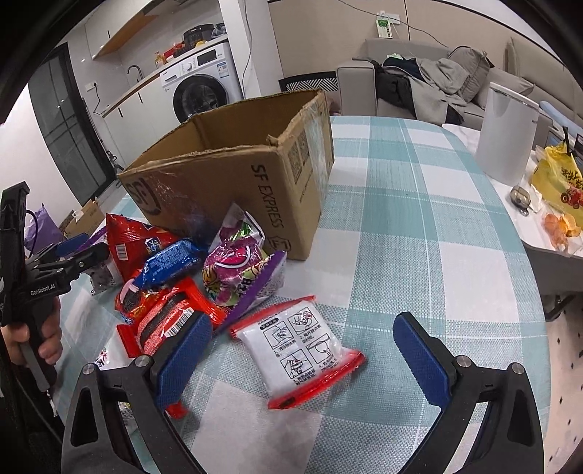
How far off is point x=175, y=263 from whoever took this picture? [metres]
Looks like 0.161 m.
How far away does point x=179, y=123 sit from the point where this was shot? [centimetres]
The depth is 140.6 cm.
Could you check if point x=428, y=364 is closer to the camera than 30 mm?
no
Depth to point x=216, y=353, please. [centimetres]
The camera is 14.3 cm from point x=216, y=353.
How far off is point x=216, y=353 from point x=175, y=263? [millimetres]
approx 78 mm
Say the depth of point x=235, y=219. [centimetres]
Somewhere near 15.2 cm.
